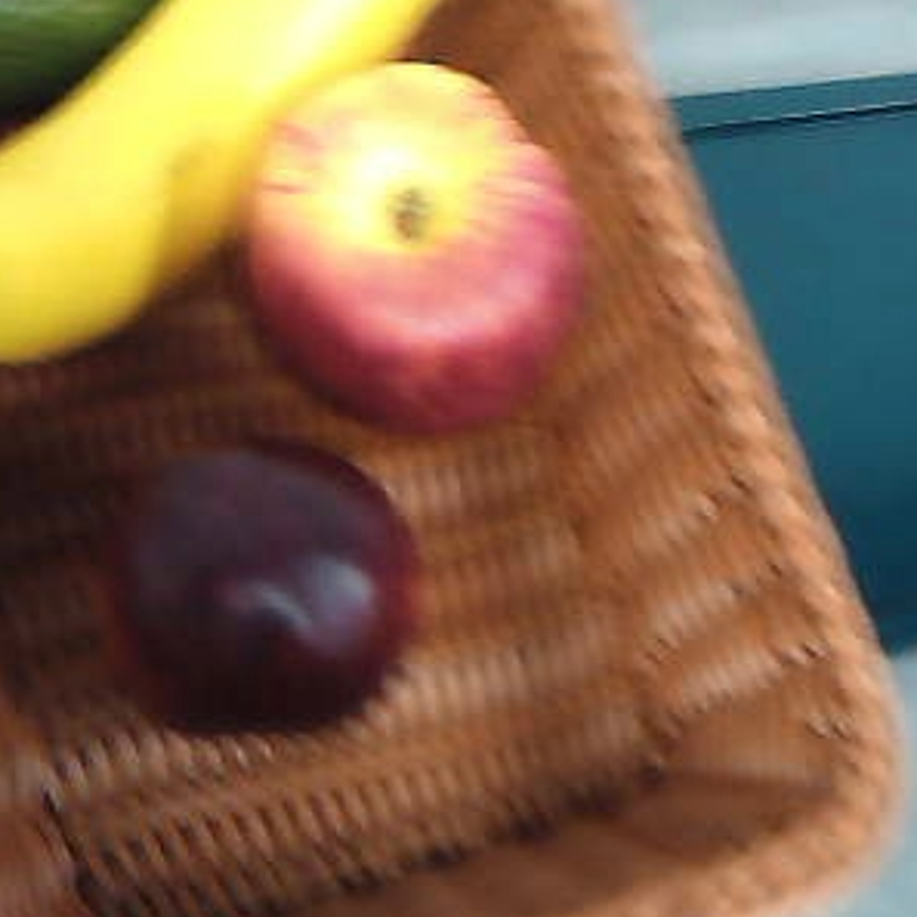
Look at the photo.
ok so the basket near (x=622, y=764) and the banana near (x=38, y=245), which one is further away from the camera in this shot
basket

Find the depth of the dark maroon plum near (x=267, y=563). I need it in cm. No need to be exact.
25

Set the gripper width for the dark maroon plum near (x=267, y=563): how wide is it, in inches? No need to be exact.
2

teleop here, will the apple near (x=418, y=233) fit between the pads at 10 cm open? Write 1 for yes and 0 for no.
1

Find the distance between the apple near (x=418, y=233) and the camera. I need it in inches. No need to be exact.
11

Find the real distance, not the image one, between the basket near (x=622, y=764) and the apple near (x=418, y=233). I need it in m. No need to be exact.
0.13

